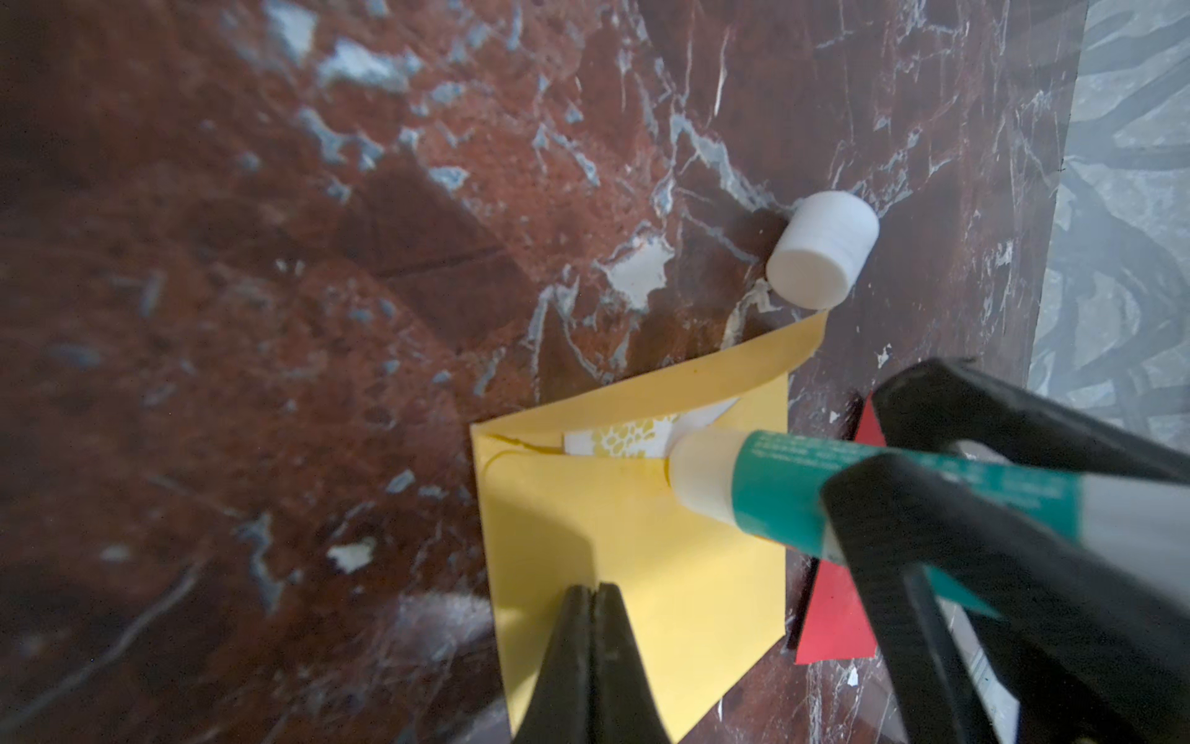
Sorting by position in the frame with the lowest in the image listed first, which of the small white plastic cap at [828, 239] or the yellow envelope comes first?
the yellow envelope
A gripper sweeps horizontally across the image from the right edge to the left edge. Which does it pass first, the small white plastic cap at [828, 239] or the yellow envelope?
the small white plastic cap
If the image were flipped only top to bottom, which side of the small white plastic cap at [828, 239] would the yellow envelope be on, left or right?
left
